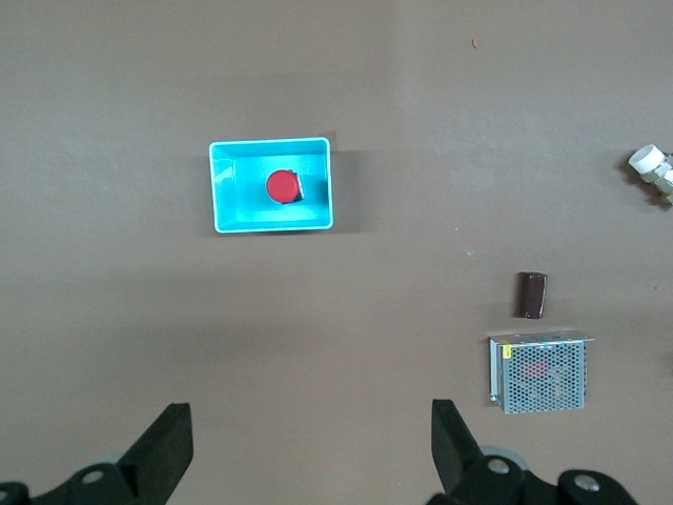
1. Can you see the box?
yes
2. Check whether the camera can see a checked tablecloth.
no
